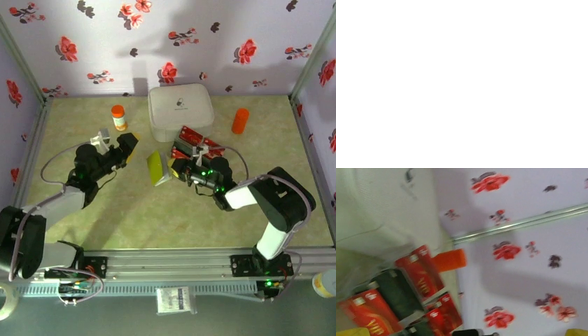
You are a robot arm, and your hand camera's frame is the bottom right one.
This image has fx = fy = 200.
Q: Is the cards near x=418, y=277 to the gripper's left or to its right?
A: left
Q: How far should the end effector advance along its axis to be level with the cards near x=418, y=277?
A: 20 cm
